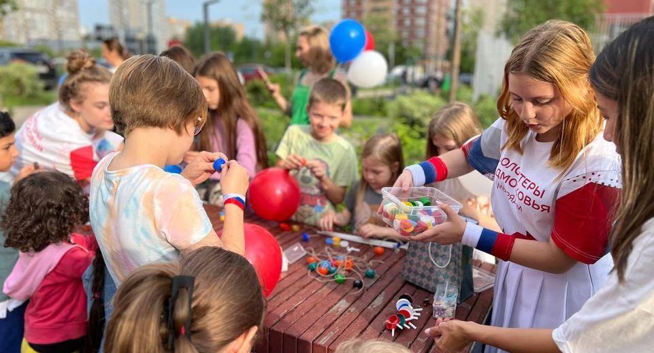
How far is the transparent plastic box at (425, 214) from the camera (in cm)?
203.5
